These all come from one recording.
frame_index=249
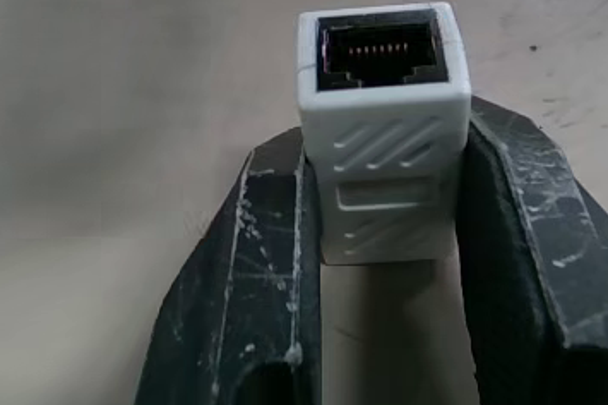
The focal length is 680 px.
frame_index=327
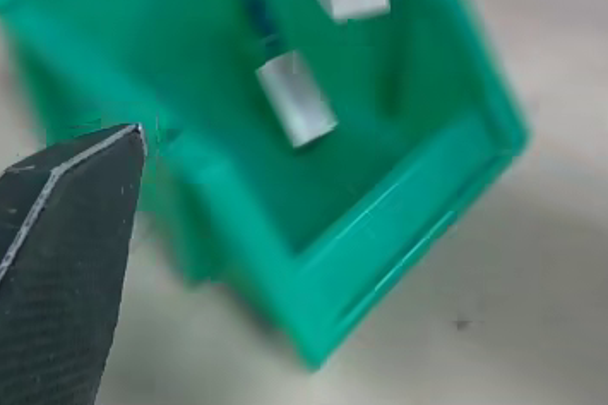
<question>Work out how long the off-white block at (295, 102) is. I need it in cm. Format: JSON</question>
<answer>{"answer_cm": 3.8}</answer>
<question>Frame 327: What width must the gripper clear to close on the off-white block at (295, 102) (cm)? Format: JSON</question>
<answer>{"answer_cm": 1.9}</answer>
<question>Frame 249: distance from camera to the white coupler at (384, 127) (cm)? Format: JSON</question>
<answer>{"answer_cm": 8.0}</answer>
